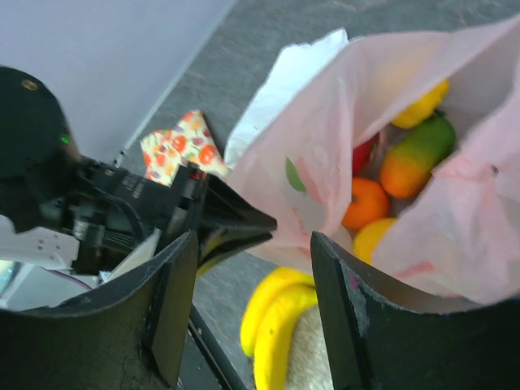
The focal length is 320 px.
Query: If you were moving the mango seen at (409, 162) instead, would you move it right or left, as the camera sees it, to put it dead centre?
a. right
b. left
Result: b. left
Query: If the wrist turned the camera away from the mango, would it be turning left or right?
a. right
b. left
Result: b. left
